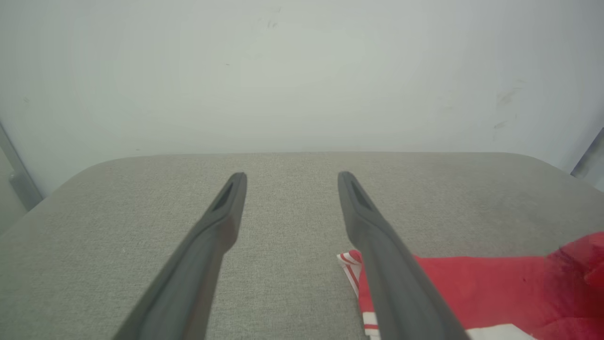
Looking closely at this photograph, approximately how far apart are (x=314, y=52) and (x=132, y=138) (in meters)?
0.545

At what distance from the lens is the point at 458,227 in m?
0.324

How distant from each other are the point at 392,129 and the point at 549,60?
0.508 metres

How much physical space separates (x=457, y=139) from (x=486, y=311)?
659 mm

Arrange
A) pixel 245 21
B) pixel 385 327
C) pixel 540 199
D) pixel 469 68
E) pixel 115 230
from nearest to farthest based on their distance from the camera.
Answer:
pixel 385 327 → pixel 115 230 → pixel 540 199 → pixel 245 21 → pixel 469 68

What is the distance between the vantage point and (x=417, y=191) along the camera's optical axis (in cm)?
39.5

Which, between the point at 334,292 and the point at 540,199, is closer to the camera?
the point at 334,292

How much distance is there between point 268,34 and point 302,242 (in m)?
0.478

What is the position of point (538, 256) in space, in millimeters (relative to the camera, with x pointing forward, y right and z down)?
(271, 294, 119)

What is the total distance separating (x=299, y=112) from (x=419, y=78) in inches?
13.49

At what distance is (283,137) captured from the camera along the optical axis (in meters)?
0.675

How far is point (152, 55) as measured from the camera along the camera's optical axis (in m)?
0.542

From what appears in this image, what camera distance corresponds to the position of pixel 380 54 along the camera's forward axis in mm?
593

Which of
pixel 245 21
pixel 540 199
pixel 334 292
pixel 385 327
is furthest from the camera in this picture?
pixel 245 21

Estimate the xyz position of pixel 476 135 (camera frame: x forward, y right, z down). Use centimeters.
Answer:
(74.9, 57.6, -8.3)

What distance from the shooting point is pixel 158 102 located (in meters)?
0.596

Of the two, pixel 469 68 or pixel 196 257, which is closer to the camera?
pixel 196 257

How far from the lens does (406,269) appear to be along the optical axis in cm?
6.2

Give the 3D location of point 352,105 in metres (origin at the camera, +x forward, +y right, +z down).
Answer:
(0.651, 0.146, -0.156)

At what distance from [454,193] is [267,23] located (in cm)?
52.3

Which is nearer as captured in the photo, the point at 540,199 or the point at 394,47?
the point at 540,199

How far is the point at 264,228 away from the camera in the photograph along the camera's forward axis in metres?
0.309

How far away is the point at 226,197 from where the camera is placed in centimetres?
8.8
